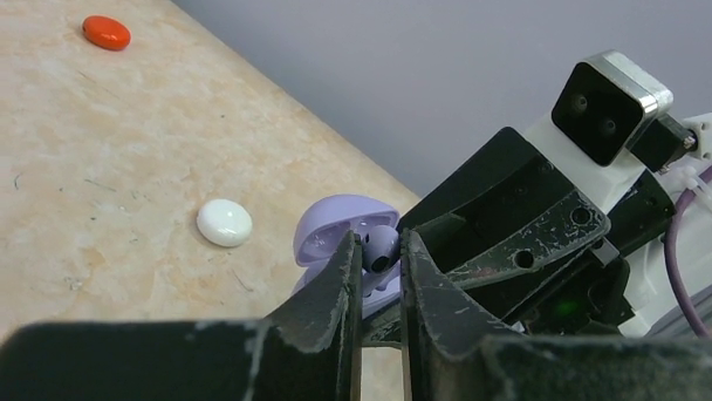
Query: Would the NumPy slice img[:, img.shape[1] // 2:] include the white disc? Format: JSON
Result: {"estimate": "no"}
Query: If the wrist turned the camera toward the white disc, would it be turning right or left? Format: JSON
Result: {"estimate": "left"}
